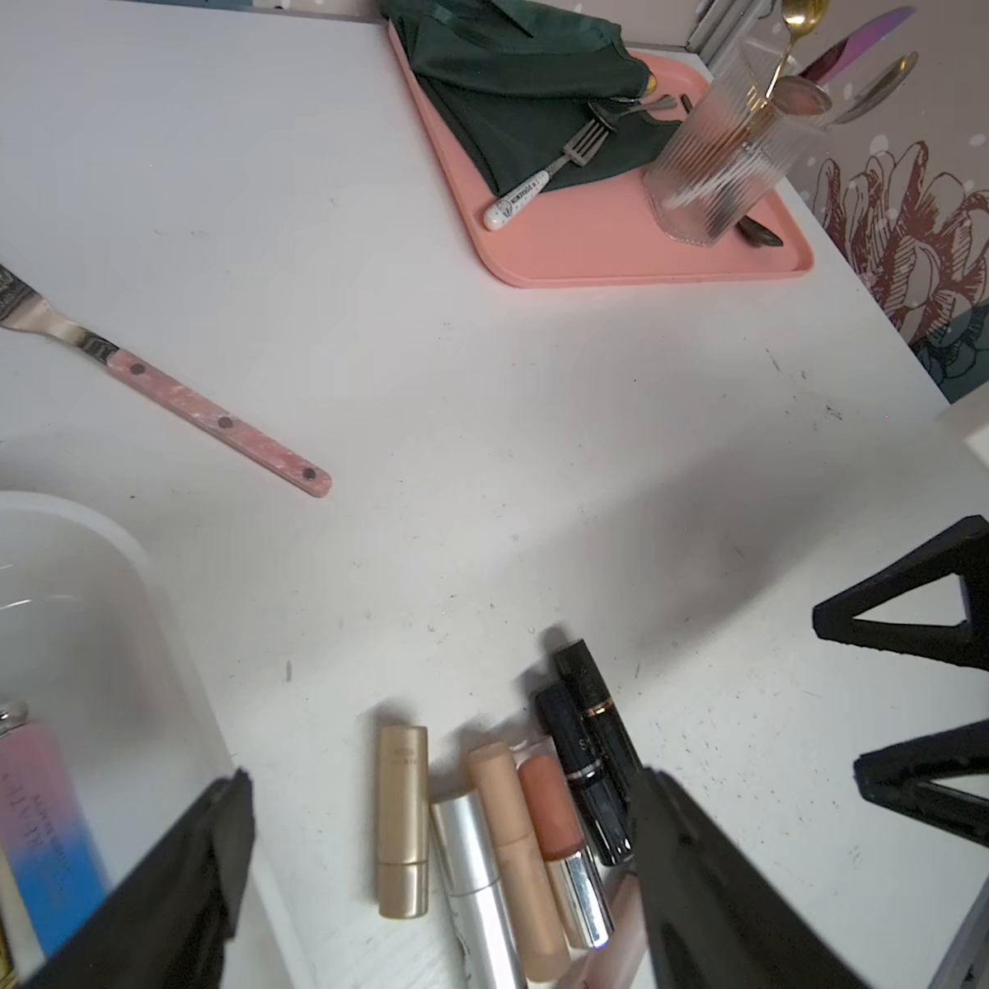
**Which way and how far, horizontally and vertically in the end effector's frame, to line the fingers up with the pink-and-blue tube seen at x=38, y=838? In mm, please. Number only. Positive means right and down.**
-130, 88

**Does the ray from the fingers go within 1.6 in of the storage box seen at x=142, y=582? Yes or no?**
No

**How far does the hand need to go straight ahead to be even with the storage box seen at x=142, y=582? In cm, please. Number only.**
8.4

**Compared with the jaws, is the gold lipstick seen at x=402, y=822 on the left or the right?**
left

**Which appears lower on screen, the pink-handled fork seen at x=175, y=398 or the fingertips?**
The fingertips

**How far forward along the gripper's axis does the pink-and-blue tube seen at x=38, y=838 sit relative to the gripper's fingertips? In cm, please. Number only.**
4.9

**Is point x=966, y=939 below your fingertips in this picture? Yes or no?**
Yes

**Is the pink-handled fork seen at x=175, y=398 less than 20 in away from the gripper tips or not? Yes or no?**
Yes

